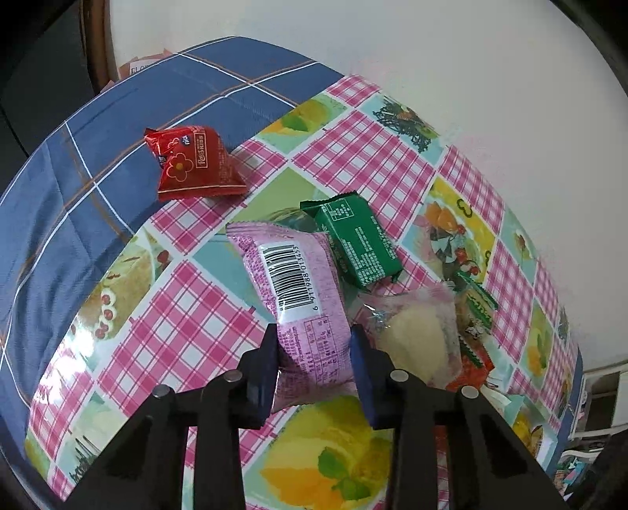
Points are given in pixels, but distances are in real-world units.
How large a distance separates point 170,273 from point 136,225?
54 millimetres

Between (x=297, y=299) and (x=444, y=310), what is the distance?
114 mm

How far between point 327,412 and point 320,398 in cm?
5.7

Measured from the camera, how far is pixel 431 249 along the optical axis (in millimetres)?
218

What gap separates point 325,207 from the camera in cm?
17.3

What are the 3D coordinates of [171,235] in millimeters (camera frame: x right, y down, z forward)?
(-107, -25, 159)

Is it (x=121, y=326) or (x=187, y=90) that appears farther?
(x=187, y=90)

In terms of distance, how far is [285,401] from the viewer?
104mm

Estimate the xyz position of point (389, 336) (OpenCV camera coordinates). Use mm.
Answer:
(50, 44, 149)

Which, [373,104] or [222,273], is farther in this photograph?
[373,104]

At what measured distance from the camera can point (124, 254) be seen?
144 mm

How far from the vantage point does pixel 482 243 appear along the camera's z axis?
240 mm

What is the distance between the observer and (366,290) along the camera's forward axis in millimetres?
163

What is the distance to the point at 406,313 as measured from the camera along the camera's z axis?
149 mm

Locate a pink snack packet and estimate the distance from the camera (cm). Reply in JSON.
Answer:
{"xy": [298, 298], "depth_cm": 10.9}

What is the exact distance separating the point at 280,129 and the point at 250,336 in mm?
199

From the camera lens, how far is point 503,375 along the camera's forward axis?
0.206 meters

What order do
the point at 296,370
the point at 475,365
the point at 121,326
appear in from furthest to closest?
the point at 475,365 > the point at 121,326 > the point at 296,370
